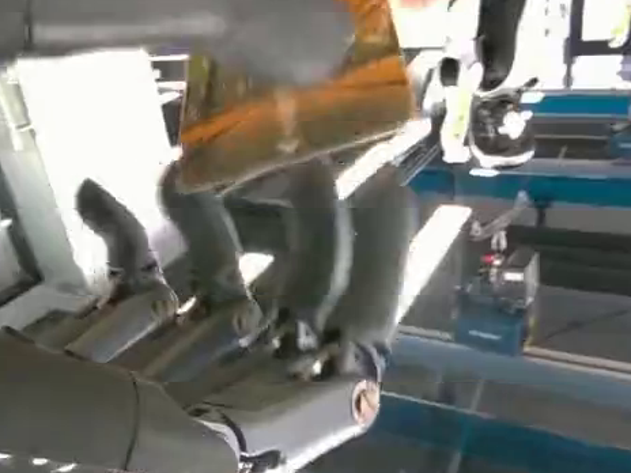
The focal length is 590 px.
The point at (589, 263) is at a depth of 3.13m.
The estimated distance from the point at (488, 18) to the point at (502, 137) is 0.39m.
Taking depth into account, the point at (488, 139) and the point at (509, 10) are 0.41m apart.
In camera coordinates, the point at (502, 137) has a depth of 1.90m.
The z-distance from the camera to the point at (600, 256) is 3.12m.
From the camera's viewpoint, the closer of the point at (577, 253) and the point at (488, 139) is the point at (488, 139).
The distance from the camera to the point at (509, 10) comes out to 1.67m.
The point at (488, 18) sits 1.68m from the camera.
